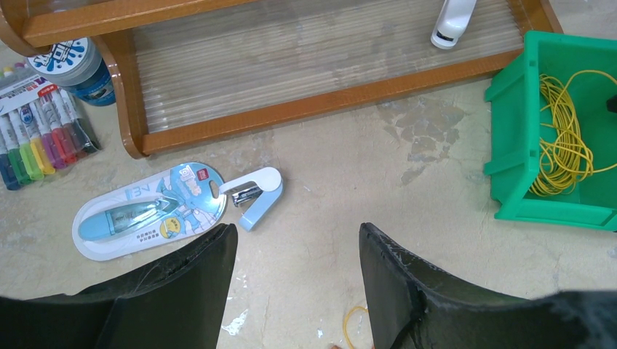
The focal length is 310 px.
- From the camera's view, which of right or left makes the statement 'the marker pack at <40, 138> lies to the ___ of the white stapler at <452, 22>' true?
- Left.
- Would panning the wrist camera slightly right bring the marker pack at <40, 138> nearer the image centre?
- No.
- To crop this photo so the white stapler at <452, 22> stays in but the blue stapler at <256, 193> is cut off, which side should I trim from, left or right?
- Left.
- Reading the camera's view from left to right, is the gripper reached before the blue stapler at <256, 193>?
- No.
